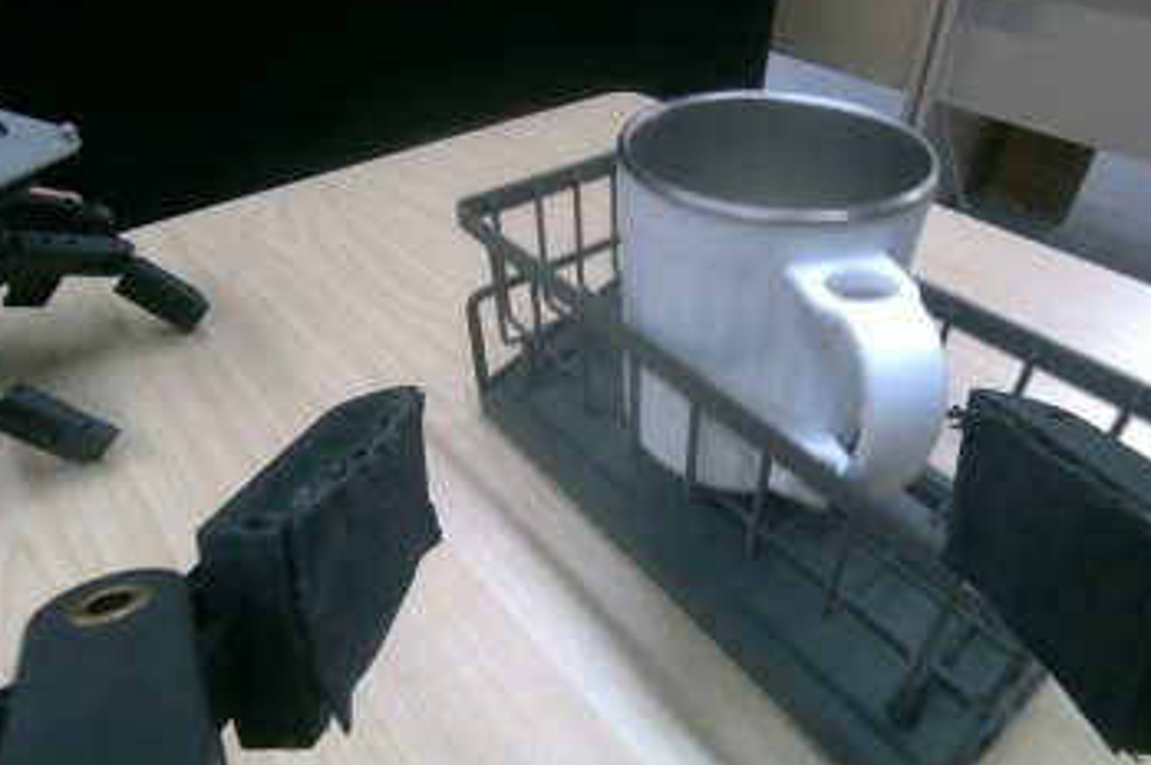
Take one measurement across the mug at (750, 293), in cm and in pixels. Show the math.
True span ≈ 8.0 cm
Opposite edges: (623, 298), (916, 288)
Span in the image = √((916 - 623)² + (298 - 288)²) = 293 px
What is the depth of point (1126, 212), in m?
1.966
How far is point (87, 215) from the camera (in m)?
0.350
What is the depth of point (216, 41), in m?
0.754
